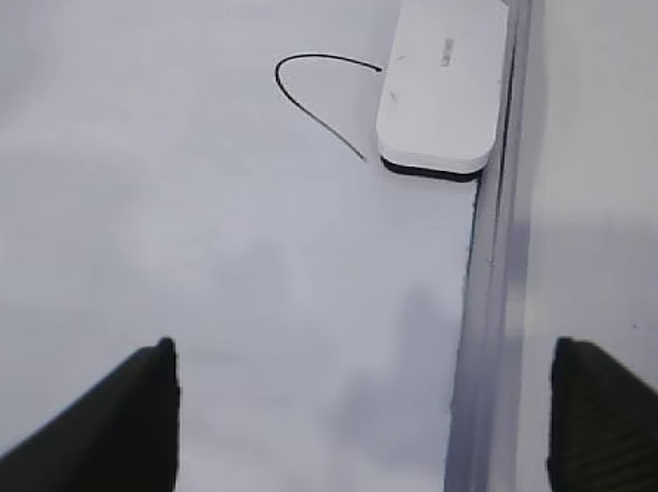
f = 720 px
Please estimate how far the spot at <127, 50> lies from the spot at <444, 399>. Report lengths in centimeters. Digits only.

28.3

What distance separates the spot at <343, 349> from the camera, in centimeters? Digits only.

32.2

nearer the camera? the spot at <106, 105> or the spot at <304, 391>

spot at <304, 391>

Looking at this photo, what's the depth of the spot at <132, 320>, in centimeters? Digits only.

33.6

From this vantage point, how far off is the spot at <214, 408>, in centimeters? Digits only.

31.0

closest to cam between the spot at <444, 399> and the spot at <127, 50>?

spot at <444, 399>

